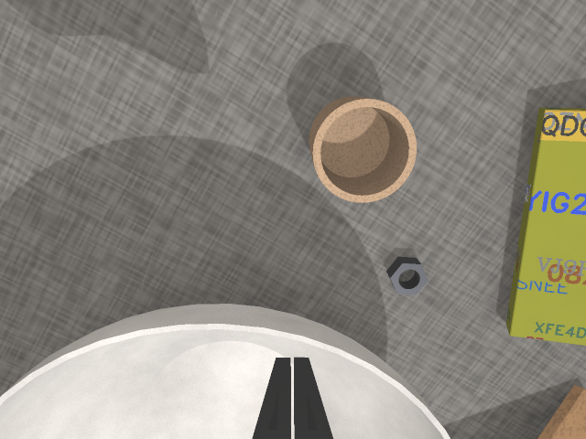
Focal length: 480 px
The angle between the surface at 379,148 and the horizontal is 0°.
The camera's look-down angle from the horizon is 72°.
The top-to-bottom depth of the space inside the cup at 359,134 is 1.3 inches.
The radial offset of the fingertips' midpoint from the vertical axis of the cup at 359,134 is 2.3 inches.
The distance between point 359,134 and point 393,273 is 3.2 inches.
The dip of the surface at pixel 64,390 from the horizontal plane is 55°.
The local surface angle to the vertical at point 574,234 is 72°.
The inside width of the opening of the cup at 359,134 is 1.6 inches.
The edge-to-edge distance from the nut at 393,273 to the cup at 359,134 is 2.0 inches.
